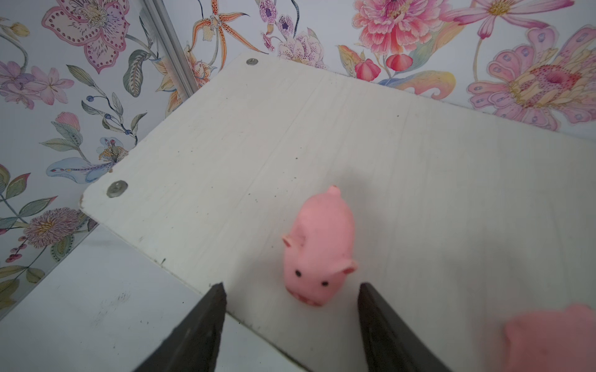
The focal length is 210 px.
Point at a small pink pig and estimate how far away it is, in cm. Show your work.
Location: (319, 262)
Opposite edges: (285, 249), (353, 243)
Size in pixels = √((353 − 285)² + (249 − 243)²) = 68 px
True size ≈ 3.0 cm
Distance from the camera = focal length × true size ÷ size in pixels = 210 × 3.0 ÷ 68 = 9.3 cm
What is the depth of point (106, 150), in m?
0.51
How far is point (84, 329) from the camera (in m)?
0.39
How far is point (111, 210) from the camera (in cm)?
12.8
